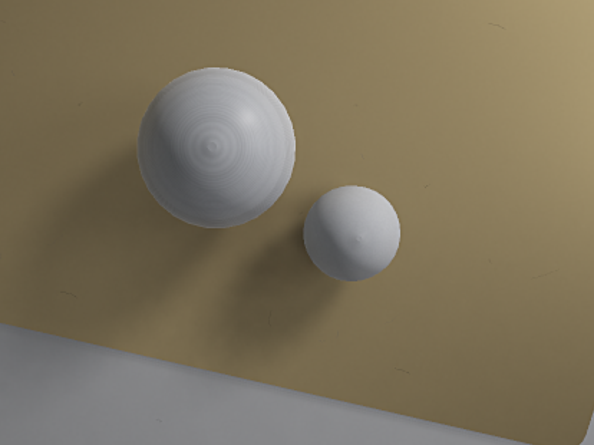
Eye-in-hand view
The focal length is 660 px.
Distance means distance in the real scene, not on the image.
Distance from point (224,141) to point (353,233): 7 cm
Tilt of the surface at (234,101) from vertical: 54°
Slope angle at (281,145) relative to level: 56°
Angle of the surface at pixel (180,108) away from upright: 54°
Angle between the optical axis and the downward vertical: 6°
